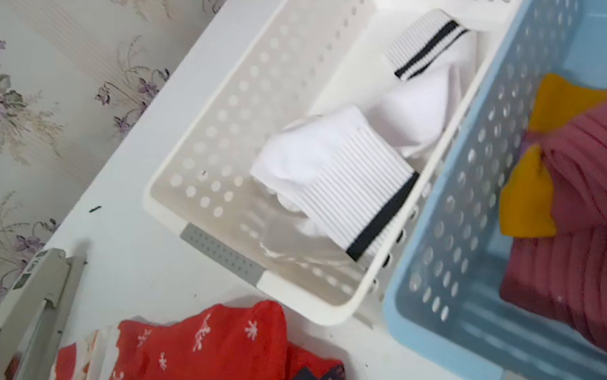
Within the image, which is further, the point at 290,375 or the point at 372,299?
the point at 290,375

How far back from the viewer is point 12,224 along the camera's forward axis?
604mm

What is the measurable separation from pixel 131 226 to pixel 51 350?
0.399ft

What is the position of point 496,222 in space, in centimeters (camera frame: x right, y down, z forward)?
(13.0, 2.0, 28.7)

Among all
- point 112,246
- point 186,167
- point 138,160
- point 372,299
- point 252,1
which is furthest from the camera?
point 252,1

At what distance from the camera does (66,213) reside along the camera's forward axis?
639 millimetres

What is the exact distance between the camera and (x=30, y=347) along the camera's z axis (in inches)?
17.91

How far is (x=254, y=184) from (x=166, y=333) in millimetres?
133

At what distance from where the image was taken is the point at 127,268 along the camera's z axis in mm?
470

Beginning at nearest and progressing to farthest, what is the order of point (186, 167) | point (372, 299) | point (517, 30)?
point (372, 299)
point (517, 30)
point (186, 167)

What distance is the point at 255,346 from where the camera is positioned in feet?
1.055

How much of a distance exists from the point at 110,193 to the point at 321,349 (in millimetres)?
330

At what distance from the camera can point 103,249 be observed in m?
0.503

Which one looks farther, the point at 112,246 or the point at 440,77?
the point at 112,246

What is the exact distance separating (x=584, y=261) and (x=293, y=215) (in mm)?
201

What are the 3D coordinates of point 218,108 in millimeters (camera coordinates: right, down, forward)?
(-64, -61, 384)

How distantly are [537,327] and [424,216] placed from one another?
9.8cm

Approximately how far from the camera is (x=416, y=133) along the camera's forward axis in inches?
12.39

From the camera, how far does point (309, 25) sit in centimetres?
42.2

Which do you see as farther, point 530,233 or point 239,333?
point 239,333

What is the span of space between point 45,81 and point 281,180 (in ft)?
1.317

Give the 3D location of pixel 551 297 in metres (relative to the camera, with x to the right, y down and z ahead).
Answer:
(0.137, 0.055, 0.230)

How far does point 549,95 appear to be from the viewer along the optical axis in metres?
0.289
